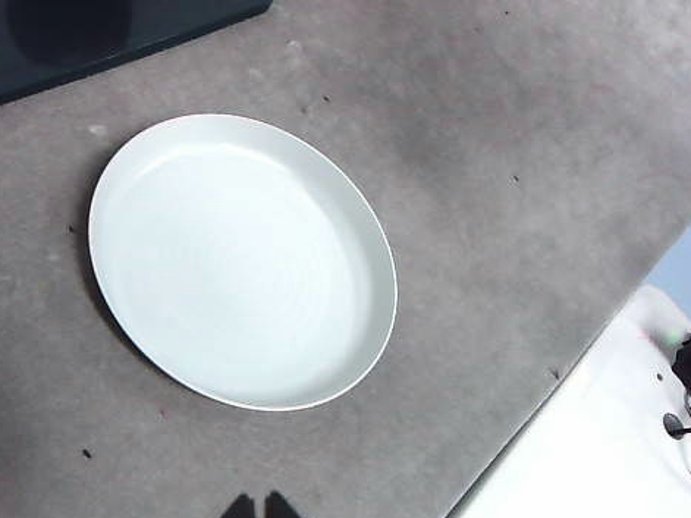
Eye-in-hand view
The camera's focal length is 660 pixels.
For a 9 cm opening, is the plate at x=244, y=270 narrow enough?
no
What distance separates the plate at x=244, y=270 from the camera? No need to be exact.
39 cm
